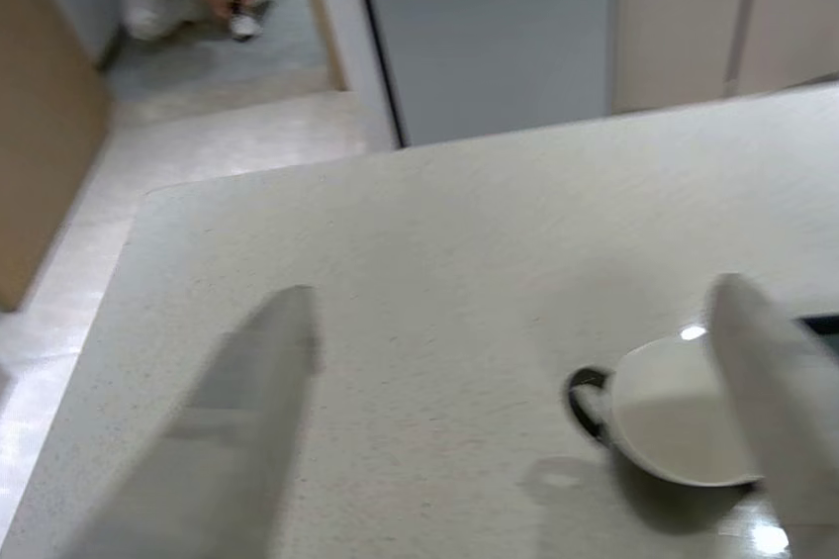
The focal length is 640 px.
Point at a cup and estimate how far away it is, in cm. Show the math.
Location: (671, 421)
Edge pixels: (629, 353), (682, 484)
Apparent span = √((682 - 629)² + (484 - 353)²) = 141 px
Actual span ≈ 7.7 cm
Distance from the camera = focal length × actual span / apparent span = 640 × 7.7 / 141 = 35.0 cm
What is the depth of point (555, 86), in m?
1.736
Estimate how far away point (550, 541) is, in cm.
39.2
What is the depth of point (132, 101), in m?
2.645
